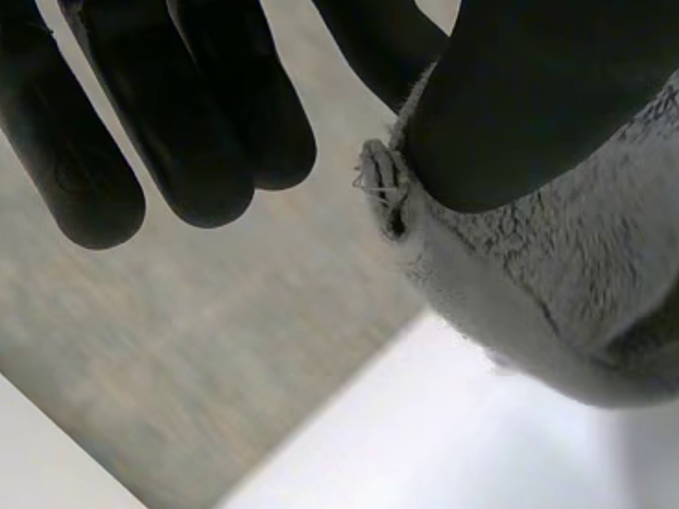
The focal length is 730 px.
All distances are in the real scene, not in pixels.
> Tell me the distance between the spot at pixel (133, 248) and the spot at pixel (294, 373).
About 16.4 cm.
> Please estimate how far the spot at pixel (502, 474) lies from the spot at pixel (340, 297).
About 22.8 cm.
> The spot at pixel (340, 297) — depth?
About 58.7 cm.
> Looking at this photo, what's the depth of the spot at pixel (26, 487)?
About 49.0 cm.
